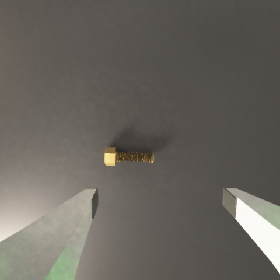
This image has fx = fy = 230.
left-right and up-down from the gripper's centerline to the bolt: left by 26 mm, up by 13 mm
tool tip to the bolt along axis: 45 mm
